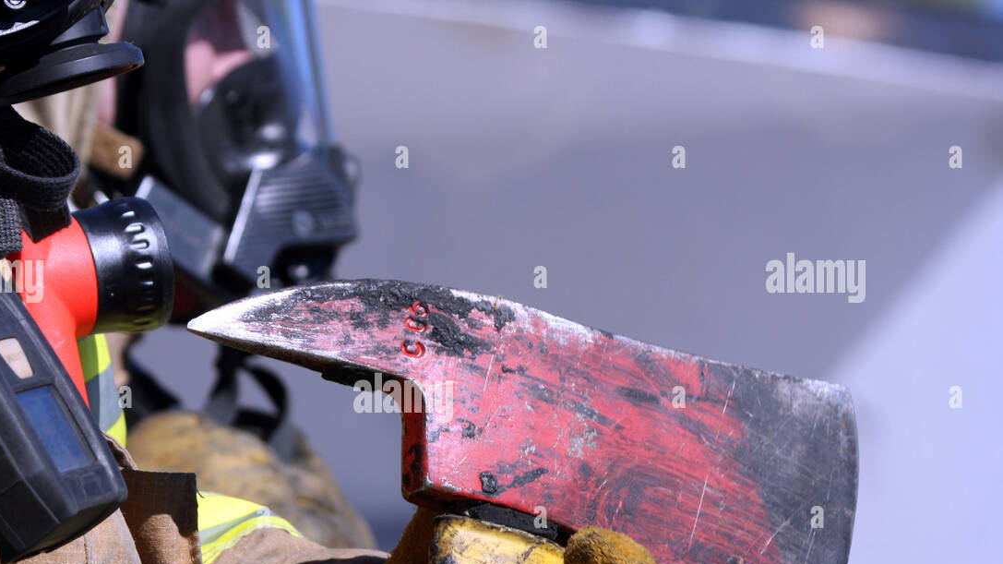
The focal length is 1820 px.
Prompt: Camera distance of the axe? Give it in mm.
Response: Around 779 millimeters

